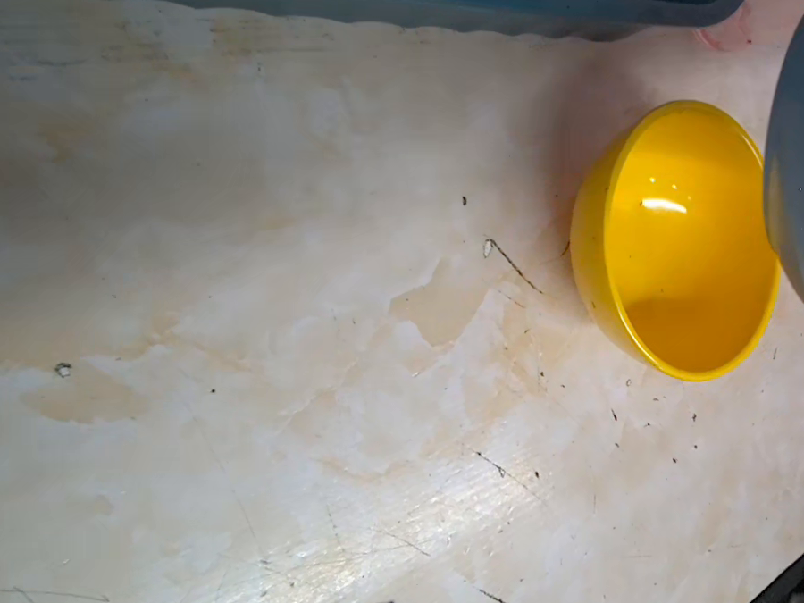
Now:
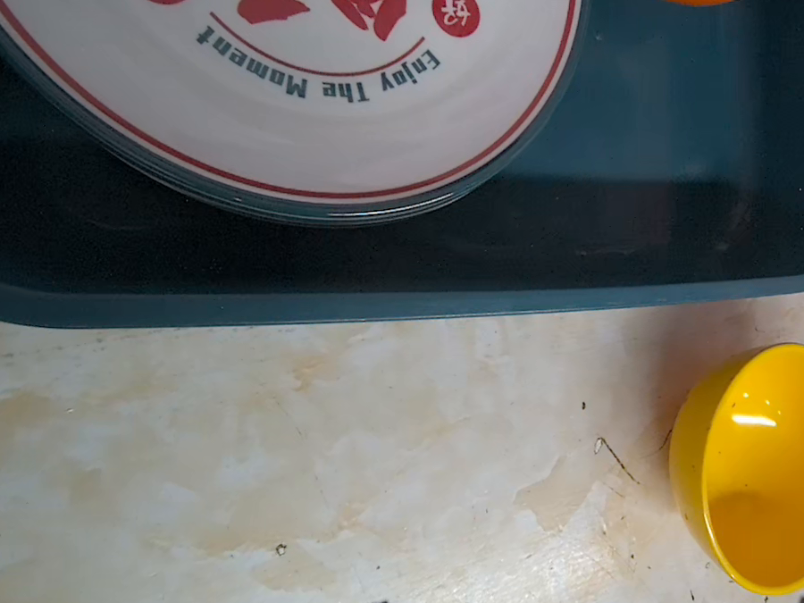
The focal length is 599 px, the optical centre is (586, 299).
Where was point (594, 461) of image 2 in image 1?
[484, 266]
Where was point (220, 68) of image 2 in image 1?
out of view
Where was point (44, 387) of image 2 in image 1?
out of view
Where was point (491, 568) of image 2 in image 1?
[368, 389]
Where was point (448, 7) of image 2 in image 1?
out of view
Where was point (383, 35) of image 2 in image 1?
out of view
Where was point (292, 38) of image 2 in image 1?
out of view
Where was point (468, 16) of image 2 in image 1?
out of view
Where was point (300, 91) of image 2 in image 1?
out of view
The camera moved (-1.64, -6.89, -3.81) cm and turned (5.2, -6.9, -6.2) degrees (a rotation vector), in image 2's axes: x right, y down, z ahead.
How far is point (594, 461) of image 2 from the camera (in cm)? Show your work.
In image 1: (484, 266)
Lens distortion: small, but non-square pixels can throw off triangulation
Estimated depth: about 30.1 cm
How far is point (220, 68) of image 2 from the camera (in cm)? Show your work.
In image 1: out of view, so can't triangulate
Estimated depth: about 19.4 cm
